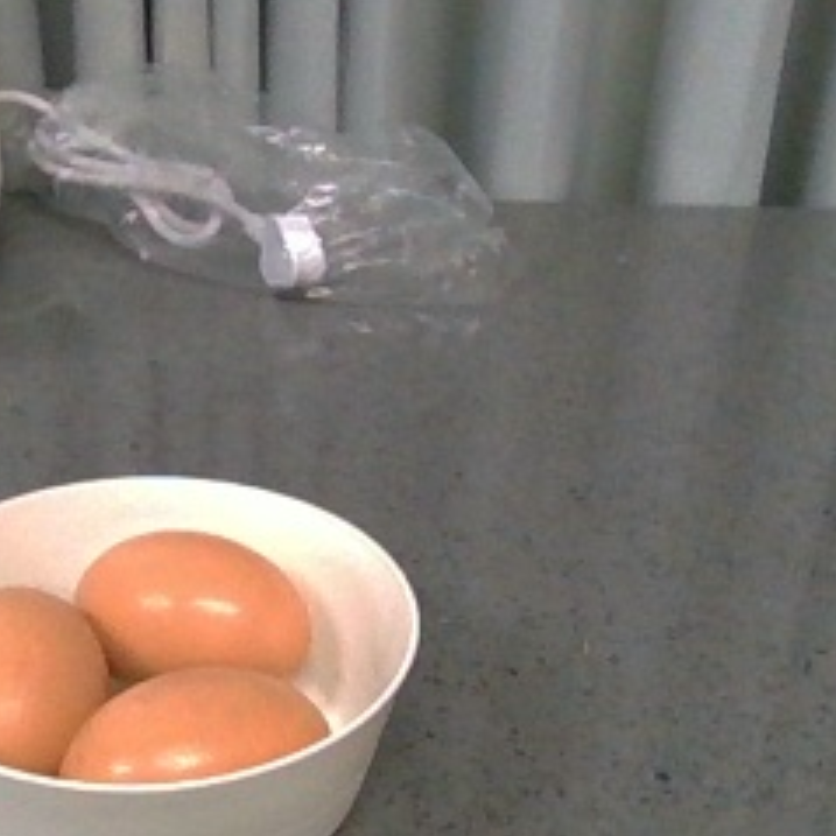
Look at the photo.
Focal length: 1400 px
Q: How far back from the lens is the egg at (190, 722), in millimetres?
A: 274 millimetres from the camera.
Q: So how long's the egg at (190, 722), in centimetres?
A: Roughly 4.9 centimetres at its longest.
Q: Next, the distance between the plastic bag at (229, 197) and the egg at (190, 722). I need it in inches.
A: Looks like 15.6 inches.
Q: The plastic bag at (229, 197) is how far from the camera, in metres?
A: I'd say 0.622 metres.
